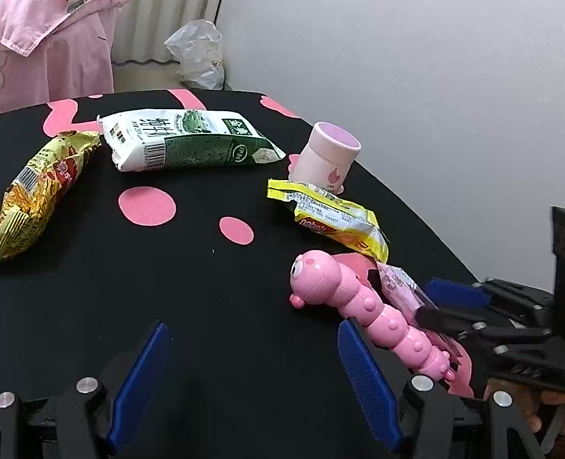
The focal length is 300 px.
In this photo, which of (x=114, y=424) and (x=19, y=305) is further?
(x=19, y=305)

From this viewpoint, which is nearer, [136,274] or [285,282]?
[136,274]

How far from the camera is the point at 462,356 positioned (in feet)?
0.725

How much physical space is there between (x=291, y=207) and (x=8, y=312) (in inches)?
8.21

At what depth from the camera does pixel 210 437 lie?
11.4cm

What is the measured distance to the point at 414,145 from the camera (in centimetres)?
71.3

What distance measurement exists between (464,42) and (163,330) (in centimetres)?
79.1

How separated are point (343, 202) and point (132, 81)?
1768 millimetres

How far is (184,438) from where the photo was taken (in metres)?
0.109

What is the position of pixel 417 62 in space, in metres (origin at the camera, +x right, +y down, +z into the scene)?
(0.359, -0.434, 0.642)

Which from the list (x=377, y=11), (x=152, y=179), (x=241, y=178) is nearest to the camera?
(x=152, y=179)

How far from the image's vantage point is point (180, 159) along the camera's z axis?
0.234 metres

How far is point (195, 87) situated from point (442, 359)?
1.789 metres

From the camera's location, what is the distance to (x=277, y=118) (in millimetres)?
428

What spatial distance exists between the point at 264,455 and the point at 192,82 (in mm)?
1824

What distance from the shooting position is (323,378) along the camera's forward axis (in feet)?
0.532

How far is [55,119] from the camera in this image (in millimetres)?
235

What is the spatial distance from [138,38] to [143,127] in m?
2.042

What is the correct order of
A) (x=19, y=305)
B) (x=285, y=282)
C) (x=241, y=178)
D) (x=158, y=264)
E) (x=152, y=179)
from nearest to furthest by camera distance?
(x=19, y=305), (x=158, y=264), (x=285, y=282), (x=152, y=179), (x=241, y=178)

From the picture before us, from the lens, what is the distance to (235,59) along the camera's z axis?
60.54 inches

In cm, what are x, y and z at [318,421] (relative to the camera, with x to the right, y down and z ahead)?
(2.2, 10.4, 14.0)

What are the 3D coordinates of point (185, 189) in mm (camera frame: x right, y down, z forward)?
(-77, -33, 232)

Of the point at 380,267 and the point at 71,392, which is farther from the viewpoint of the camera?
the point at 380,267
